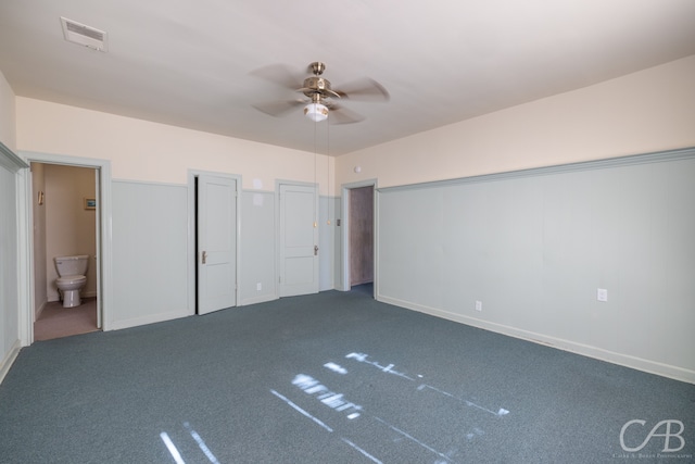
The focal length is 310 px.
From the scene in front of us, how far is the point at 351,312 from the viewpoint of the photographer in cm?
465

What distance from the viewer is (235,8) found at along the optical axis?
1.98 meters

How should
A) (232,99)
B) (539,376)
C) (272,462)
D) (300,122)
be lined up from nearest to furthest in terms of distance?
1. (272,462)
2. (539,376)
3. (232,99)
4. (300,122)

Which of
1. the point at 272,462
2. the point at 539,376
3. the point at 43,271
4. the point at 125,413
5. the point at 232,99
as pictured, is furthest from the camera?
the point at 43,271

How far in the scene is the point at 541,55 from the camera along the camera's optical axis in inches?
100

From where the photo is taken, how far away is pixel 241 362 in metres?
2.96

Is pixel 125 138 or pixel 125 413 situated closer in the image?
pixel 125 413

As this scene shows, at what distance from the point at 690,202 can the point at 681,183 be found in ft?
0.57

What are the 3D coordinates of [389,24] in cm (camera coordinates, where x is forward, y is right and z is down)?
(215, 29, -143)

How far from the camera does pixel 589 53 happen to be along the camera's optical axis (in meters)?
2.50

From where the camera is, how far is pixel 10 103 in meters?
3.08

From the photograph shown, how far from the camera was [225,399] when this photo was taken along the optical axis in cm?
234

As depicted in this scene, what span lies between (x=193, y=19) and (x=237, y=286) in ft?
12.2

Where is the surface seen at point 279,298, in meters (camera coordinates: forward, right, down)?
(5.46, -1.19, 1.16)

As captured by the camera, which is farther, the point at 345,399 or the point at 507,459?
the point at 345,399

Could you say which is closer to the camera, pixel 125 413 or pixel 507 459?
pixel 507 459

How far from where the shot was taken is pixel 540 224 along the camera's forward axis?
3406 mm

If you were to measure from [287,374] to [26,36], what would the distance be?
325 centimetres

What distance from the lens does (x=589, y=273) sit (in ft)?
10.1

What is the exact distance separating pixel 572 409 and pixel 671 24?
2.75 meters

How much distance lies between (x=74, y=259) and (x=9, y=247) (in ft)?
8.79

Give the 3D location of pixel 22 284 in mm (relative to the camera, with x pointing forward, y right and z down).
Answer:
(3305, -3450, 553)

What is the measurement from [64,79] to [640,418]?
17.7 ft
